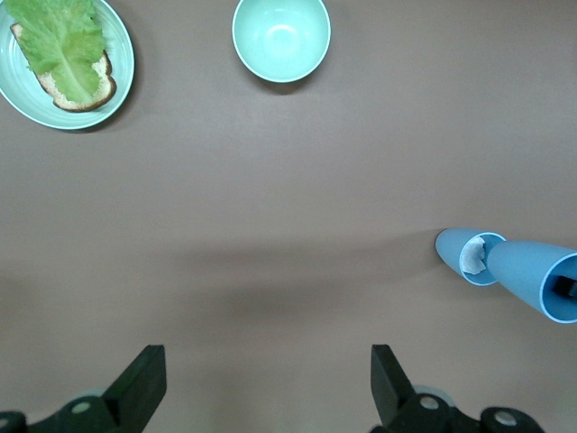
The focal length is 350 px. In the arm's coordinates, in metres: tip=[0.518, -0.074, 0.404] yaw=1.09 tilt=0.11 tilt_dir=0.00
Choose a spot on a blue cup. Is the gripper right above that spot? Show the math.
Blue cup: at (452, 243)
Going straight down, the gripper lands at: (271, 211)
Error right in the picture: about 0.272 m
Error up in the picture: about -0.044 m
Picture right, in the arm's axes = (cos(yaw), sin(yaw)) = (cos(1.09), sin(1.09)) = (0.462, 0.887)
Picture up, in the arm's axes = (-sin(yaw), cos(yaw)) = (-0.887, 0.462)
Move = error right * picture right + error up * picture up = 0.272 * (0.462, 0.887) + (-0.044) * (-0.887, 0.462) = (0.165, 0.221) m
New position = tip + move = (0.518, -0.074) + (0.165, 0.221) = (0.683, 0.147) m
Distance to move = sqrt(0.165^2 + 0.221^2) = 0.276 m
Lined up (within 0.02 m)? 0.276 >= 0.02, so no
